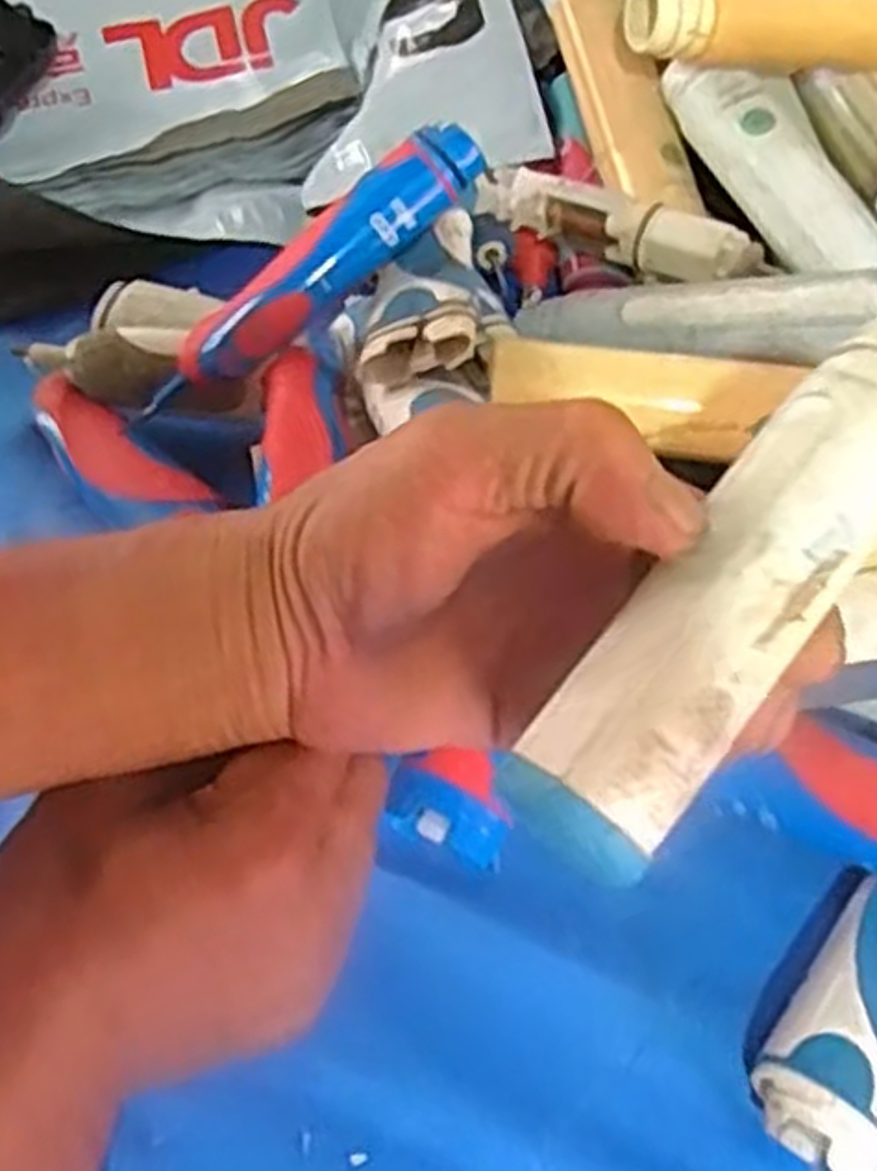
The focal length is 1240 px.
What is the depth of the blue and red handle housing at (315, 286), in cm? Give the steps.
Edges: (156, 411), (467, 134)
Physical size ≈ 14.9 cm
Size in pixels = √((467 − 156)² + (411 − 134)²) = 416 px
Distance = focal length × physical size / size in pixels = 1240 × 14.9 / 416 = 44.4 cm
